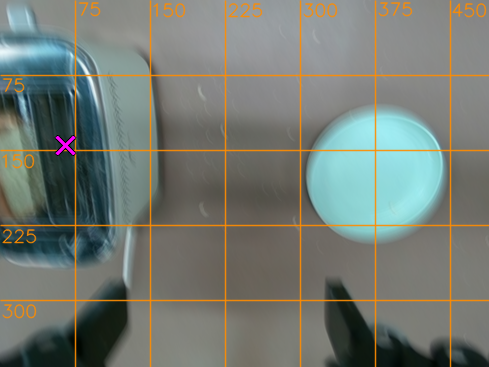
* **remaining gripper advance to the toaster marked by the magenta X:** 21.6 centimetres
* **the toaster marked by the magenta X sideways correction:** 19.6 centimetres left
